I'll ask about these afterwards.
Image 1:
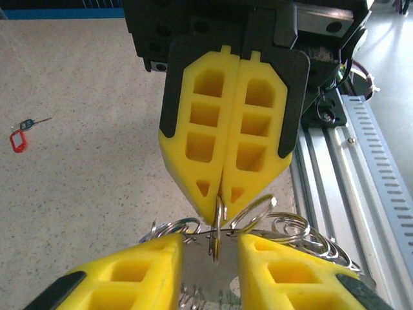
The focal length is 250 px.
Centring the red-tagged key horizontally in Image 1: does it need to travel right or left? right
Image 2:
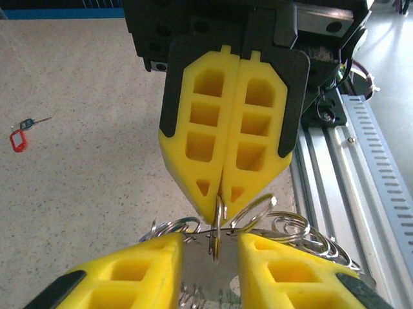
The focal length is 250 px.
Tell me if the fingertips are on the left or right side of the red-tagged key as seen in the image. right
